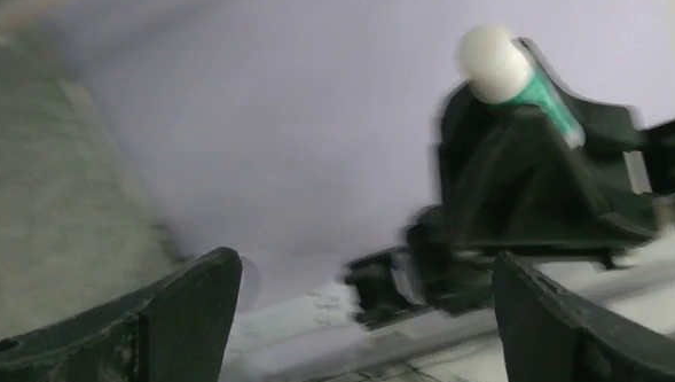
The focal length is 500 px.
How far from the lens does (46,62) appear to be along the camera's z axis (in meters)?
0.774

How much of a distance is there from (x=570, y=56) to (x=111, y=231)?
74.3cm

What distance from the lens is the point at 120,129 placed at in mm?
878

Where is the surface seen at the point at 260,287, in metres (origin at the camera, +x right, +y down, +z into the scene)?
(-0.140, 0.179, 0.935)

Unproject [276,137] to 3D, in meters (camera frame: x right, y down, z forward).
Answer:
(-0.098, -0.089, 0.838)

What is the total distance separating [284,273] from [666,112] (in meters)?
0.704

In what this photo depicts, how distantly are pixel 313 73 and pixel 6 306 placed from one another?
50.5 cm

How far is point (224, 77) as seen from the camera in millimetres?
819

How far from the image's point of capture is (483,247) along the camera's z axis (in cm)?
21.5

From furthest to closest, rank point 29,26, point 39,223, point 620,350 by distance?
point 29,26 > point 39,223 > point 620,350

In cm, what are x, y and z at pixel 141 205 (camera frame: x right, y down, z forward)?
(-31.8, 2.5, 84.3)

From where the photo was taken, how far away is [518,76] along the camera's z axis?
0.162 metres

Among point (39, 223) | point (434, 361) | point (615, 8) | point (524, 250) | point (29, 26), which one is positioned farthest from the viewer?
point (434, 361)

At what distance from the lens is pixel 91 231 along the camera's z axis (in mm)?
729

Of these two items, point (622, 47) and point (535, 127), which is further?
point (622, 47)

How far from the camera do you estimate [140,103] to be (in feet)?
2.811

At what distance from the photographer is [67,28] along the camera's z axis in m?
0.840

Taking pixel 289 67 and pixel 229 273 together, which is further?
pixel 289 67

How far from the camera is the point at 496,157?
0.575 feet

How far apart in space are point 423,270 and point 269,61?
533 mm

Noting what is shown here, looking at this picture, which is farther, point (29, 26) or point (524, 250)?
point (29, 26)

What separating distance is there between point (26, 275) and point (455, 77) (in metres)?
0.638

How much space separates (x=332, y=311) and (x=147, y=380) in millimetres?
517
